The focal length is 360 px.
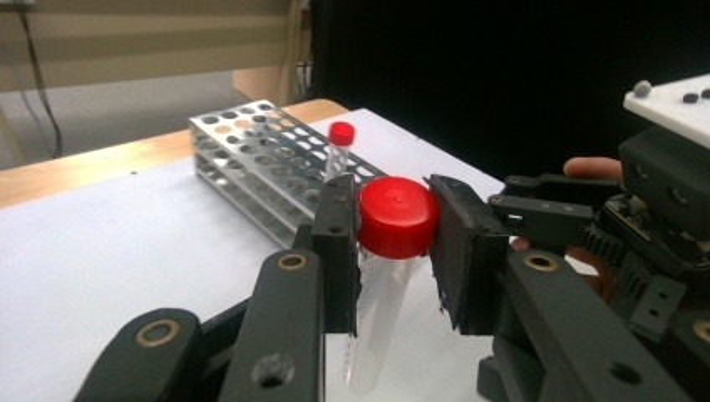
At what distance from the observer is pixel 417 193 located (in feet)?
0.327

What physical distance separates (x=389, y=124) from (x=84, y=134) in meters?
1.720

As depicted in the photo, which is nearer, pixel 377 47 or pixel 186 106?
pixel 377 47

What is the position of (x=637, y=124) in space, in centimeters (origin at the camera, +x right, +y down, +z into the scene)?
(68.0, -18.4, 86.9)

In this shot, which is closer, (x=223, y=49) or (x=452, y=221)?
(x=452, y=221)

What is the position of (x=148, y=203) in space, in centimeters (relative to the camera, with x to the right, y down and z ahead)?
(-21.6, 0.2, 37.8)

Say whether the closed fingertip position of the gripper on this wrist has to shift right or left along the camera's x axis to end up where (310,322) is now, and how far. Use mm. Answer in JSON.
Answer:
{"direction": "left", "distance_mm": 17}

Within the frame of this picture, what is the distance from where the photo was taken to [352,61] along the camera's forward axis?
1530mm

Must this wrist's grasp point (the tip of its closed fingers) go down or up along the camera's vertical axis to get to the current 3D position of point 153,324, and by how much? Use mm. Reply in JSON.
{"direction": "down", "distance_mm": 18}

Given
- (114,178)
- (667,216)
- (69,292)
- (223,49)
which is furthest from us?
(223,49)

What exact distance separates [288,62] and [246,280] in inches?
65.79

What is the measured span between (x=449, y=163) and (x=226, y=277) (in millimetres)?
371

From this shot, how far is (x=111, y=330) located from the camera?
0.266m

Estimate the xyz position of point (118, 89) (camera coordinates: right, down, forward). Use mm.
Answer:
(-1396, -658, 2126)

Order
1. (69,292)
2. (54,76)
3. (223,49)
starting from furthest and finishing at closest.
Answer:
(223,49), (54,76), (69,292)

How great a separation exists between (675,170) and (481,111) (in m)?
1.079

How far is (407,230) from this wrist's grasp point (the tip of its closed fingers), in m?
0.022

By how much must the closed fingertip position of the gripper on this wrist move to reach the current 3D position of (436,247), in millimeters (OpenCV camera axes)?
(12, 11, -11)

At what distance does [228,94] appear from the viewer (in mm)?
2283

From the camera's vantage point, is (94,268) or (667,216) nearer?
(667,216)

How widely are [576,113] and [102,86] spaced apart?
2425 mm

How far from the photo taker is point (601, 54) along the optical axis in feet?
2.852

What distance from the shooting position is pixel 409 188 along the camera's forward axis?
0.100 meters

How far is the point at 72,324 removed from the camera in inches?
10.41

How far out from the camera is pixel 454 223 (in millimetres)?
85

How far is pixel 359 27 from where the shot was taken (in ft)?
4.755

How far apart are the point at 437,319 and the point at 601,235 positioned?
0.180 metres
